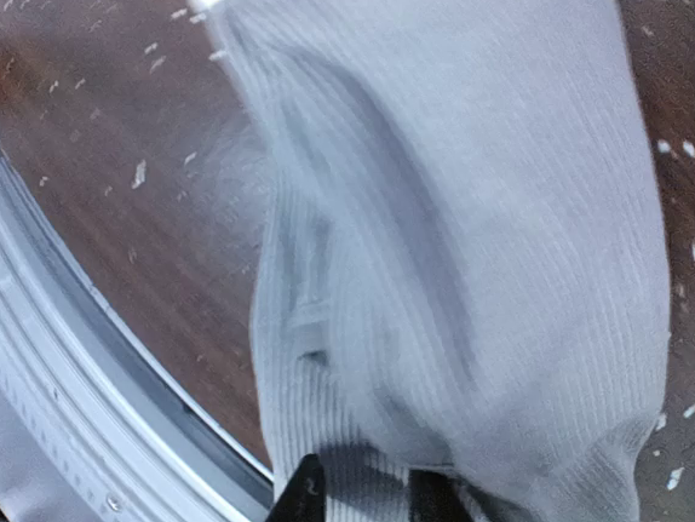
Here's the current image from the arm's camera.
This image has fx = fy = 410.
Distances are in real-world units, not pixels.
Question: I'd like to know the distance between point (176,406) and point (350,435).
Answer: Close to 9.3 cm.

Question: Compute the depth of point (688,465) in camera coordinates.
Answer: Its depth is about 7.3 cm.

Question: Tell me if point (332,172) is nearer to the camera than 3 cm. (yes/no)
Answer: no

